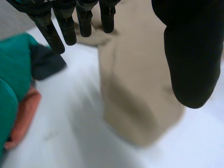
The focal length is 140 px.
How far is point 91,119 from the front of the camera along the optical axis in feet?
0.793

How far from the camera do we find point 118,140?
208 mm

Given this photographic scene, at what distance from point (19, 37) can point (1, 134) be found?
0.234 m

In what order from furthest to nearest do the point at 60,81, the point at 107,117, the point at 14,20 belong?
the point at 14,20 → the point at 60,81 → the point at 107,117

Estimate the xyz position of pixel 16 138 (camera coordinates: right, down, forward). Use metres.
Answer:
(-0.175, 0.098, 0.248)

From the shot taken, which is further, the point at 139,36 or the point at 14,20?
the point at 14,20

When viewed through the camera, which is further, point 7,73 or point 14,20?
point 14,20

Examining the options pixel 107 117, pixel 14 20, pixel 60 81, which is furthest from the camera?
pixel 14 20

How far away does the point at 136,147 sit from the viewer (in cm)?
19.6

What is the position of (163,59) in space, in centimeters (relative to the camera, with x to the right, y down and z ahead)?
(10.7, -5.4, 28.7)

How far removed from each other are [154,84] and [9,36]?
667 mm

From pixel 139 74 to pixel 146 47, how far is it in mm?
83

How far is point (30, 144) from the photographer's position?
24.5 centimetres

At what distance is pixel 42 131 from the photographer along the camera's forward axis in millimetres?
254

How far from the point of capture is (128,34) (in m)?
0.361

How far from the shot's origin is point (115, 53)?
0.330 m

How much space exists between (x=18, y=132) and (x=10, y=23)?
0.534 m

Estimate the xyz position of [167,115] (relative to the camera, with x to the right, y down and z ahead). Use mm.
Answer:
(85, 47, 213)

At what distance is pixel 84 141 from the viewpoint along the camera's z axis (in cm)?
22.2

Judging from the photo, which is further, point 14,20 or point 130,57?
point 14,20

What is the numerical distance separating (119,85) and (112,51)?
0.353ft

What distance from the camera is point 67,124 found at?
9.79 inches

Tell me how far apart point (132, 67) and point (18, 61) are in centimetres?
24.7
